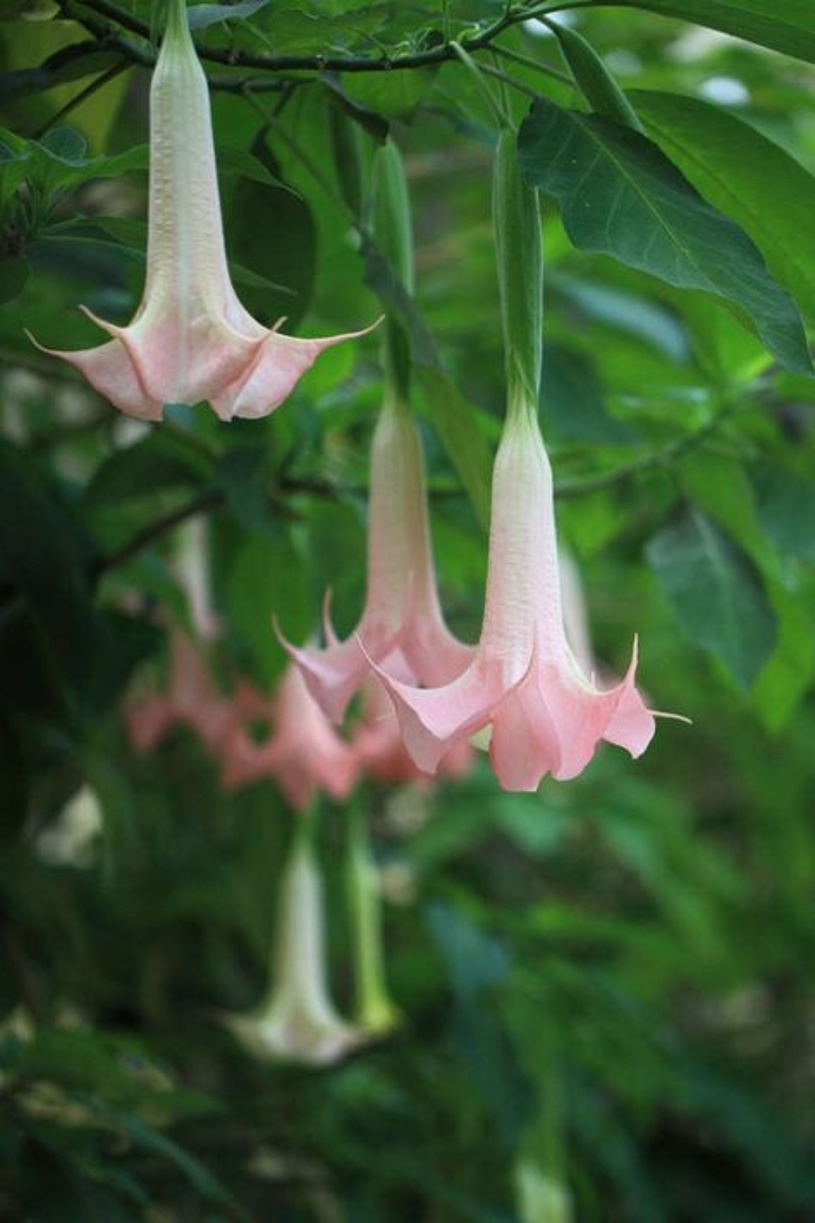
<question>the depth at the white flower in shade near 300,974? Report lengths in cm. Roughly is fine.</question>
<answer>211 centimeters</answer>
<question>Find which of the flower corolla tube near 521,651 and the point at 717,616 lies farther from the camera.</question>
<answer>The point at 717,616</answer>
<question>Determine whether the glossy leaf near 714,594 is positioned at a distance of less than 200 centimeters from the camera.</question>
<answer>Yes</answer>
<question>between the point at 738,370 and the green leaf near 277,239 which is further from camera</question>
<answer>The point at 738,370</answer>
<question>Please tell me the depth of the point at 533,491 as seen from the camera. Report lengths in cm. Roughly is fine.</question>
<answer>125 centimeters</answer>
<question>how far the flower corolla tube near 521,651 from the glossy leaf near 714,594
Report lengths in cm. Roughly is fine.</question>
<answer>36 centimeters</answer>
